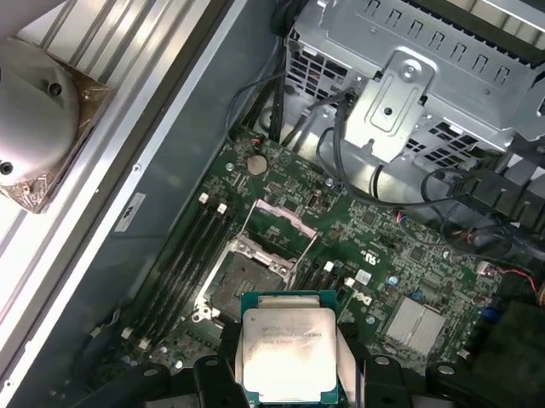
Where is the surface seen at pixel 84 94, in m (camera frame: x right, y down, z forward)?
(-0.202, -0.123, 0.363)

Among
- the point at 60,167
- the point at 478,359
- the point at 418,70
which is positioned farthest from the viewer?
the point at 60,167

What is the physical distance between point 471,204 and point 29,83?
0.404 m

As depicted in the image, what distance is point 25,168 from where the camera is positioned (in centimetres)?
34.2

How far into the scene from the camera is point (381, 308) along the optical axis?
32.8 centimetres

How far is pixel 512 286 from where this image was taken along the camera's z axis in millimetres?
311

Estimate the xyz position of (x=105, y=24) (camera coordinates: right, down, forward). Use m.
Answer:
(-0.188, -0.210, 0.381)

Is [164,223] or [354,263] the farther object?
[354,263]

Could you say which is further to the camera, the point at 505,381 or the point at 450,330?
the point at 450,330

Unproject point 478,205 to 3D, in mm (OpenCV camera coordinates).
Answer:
(168, -2, 272)

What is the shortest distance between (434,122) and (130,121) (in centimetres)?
30.5

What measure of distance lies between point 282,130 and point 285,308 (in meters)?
0.241

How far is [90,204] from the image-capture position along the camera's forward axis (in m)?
0.189

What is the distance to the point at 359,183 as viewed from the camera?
352mm

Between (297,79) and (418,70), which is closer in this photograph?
(418,70)

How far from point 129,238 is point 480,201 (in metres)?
0.270

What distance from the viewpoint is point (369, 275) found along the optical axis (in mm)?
330

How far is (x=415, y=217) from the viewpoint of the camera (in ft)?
1.125

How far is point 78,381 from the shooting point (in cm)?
29.2

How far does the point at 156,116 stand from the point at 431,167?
28.5 cm

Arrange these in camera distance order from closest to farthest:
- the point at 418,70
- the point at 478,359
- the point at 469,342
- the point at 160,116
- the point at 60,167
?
the point at 160,116 < the point at 418,70 < the point at 478,359 < the point at 469,342 < the point at 60,167

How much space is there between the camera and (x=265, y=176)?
33.9 centimetres

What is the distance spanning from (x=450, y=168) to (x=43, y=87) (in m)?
0.409
